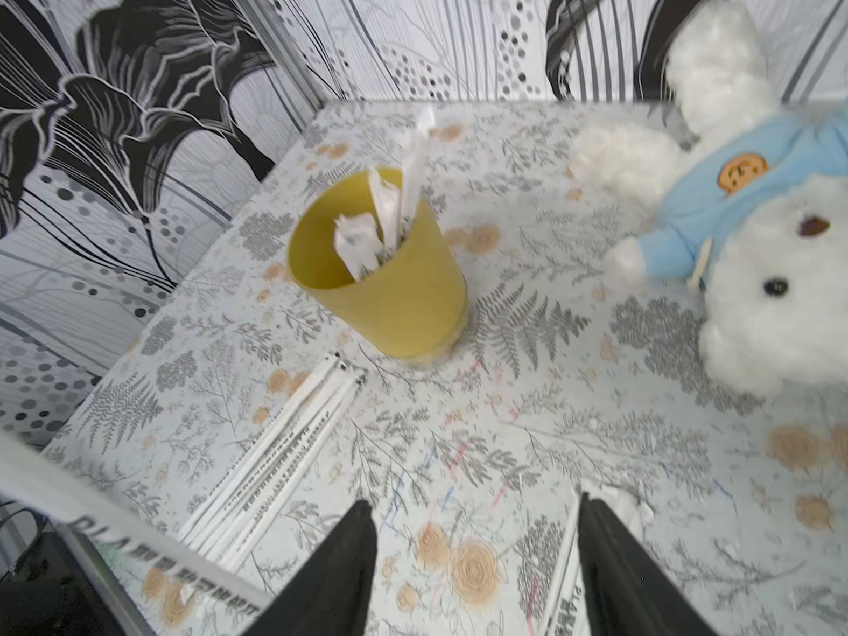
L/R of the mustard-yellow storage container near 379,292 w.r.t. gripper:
left
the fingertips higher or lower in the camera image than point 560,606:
higher
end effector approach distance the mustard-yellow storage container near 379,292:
6.7 in
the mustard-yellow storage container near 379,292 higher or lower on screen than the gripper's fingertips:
higher
